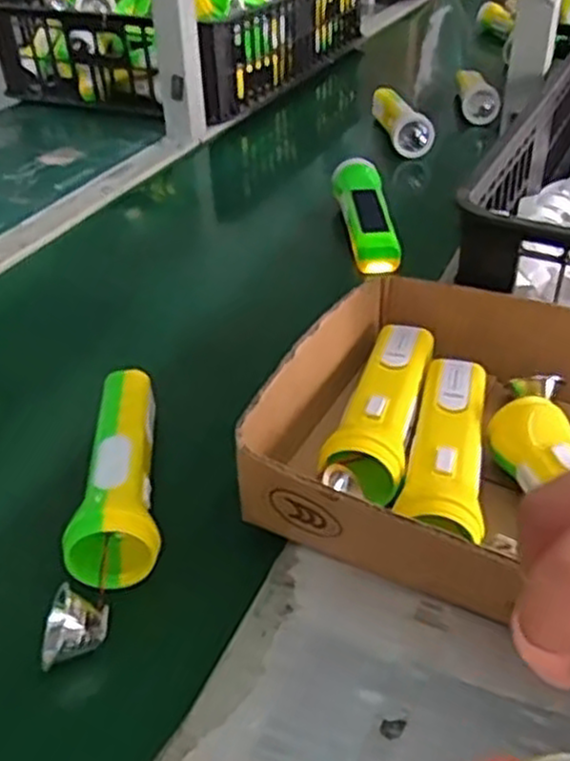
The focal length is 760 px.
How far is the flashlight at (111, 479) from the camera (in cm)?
48.5
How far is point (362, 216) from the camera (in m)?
0.763
